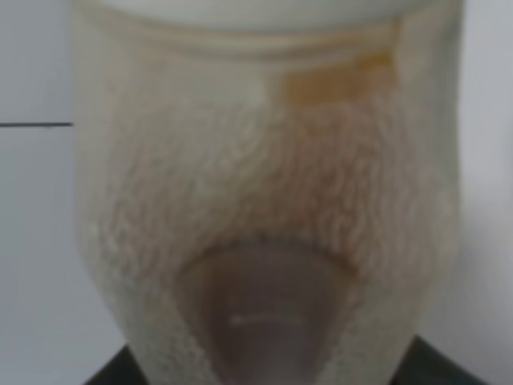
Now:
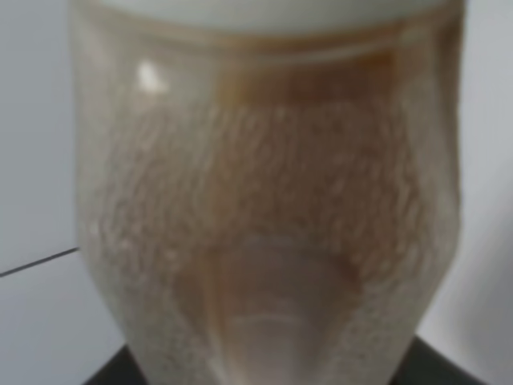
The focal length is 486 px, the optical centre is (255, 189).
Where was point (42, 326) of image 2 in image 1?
out of view
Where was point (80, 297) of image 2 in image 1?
out of view
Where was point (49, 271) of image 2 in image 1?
out of view
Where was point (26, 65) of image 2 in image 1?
out of view
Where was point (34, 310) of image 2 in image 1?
out of view
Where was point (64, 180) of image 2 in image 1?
out of view
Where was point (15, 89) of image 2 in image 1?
out of view
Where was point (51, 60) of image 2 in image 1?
out of view
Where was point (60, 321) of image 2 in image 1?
out of view
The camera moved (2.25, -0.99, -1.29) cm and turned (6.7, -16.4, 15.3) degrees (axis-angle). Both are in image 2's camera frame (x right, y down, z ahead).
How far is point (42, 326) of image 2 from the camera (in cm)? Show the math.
In image 1: out of view, so can't triangulate
Depth ≈ 47.9 cm
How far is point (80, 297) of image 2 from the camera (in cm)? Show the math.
In image 1: out of view, so can't triangulate
Depth ≈ 46.9 cm
